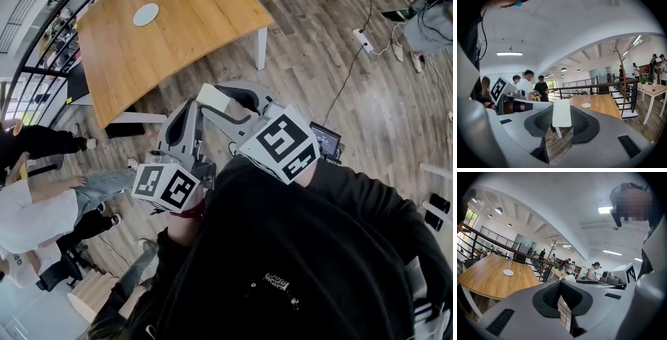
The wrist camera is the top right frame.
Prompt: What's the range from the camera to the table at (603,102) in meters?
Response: 0.68 metres

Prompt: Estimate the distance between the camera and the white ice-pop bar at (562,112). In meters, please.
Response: 0.10 metres

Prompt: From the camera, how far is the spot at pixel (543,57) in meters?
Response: 2.72 metres

